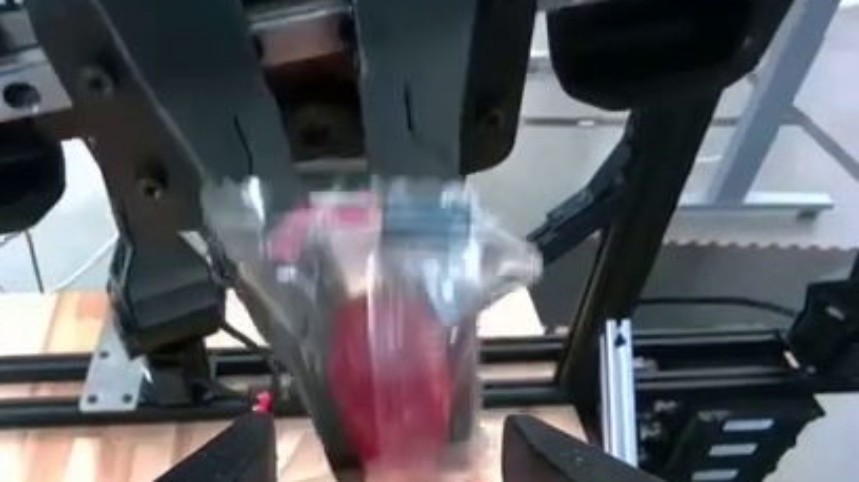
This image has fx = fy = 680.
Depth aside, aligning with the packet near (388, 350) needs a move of 0.4 centimetres left and 2.7 centimetres up.
